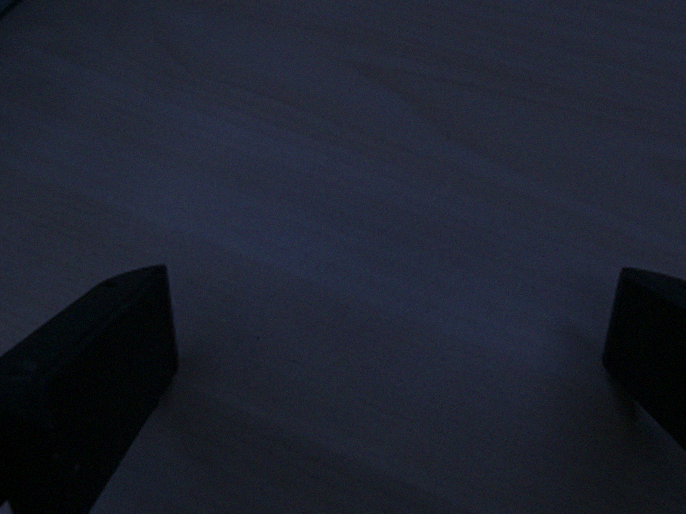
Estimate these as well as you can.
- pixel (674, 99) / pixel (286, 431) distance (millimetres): 141
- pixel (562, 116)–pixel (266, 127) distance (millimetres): 84
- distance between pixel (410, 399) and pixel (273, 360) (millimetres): 30
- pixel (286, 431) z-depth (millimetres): 94
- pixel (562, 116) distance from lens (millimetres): 131
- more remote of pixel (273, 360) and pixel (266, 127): pixel (266, 127)
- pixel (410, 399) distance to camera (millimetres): 96
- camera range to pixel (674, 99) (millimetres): 134
